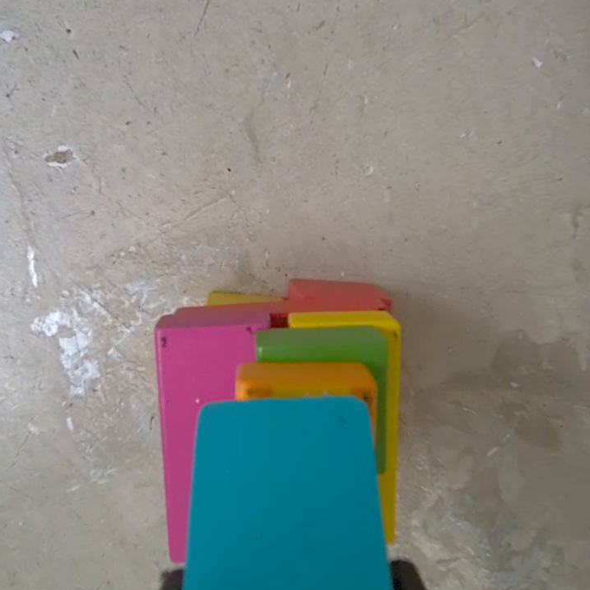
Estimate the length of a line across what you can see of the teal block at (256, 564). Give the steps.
True size ≈ 2.9 cm
Edge pixels: (186, 567), (387, 560)
Size in the image = sqrt((387 - 186)^2 + (567 - 560)^2) = 201 px
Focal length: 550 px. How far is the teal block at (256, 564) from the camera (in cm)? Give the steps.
Distance = focal length * true size / size in the image = 550 * 2.9 / 201 = 7.9 cm
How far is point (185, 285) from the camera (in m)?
0.193
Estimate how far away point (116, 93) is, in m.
0.181
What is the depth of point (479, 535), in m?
0.218
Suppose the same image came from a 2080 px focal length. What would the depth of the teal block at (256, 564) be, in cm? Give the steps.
Distance = focal length * true size / size in the image = 2080 * 2.9 / 201 = 30.0 cm
